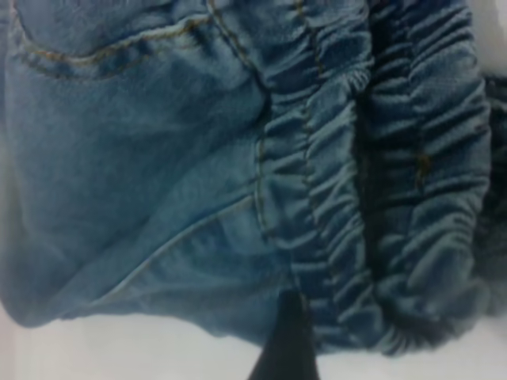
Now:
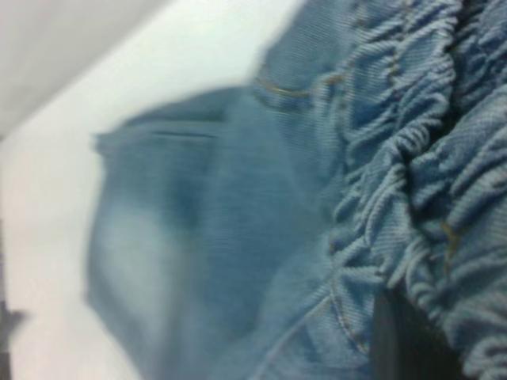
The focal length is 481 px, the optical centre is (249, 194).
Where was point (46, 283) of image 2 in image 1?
out of view
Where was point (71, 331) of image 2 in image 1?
out of view
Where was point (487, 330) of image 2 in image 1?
on the gripper
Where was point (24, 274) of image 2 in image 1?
out of view
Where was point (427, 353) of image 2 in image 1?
on the gripper
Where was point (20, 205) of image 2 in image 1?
out of view
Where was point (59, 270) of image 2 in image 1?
out of view
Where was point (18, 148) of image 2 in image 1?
out of view
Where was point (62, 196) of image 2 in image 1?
out of view
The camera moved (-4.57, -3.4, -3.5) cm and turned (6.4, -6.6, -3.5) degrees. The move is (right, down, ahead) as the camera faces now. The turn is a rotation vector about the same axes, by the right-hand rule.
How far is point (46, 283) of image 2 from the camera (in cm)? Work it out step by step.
In image 1: out of view, so can't triangulate
Depth by eye ~ 73.1 cm
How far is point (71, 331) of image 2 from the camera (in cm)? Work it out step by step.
In image 1: out of view, so can't triangulate
Depth by eye ~ 64.7 cm
